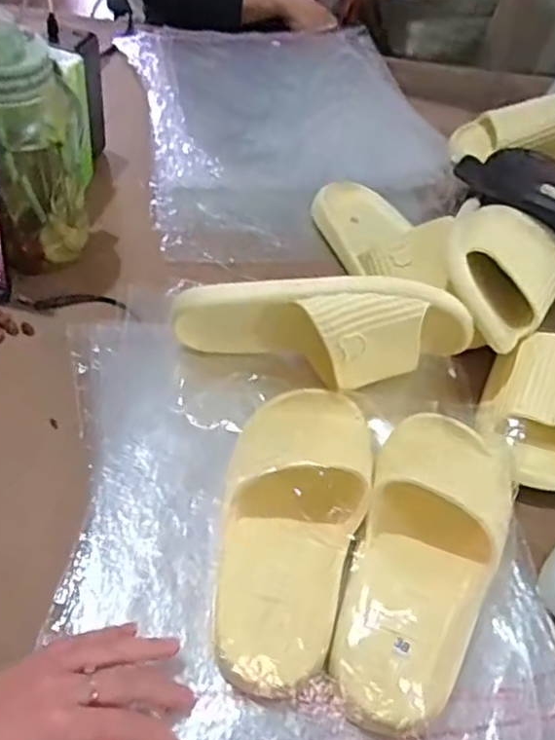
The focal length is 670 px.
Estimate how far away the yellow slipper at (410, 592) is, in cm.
47.0
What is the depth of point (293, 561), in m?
0.451
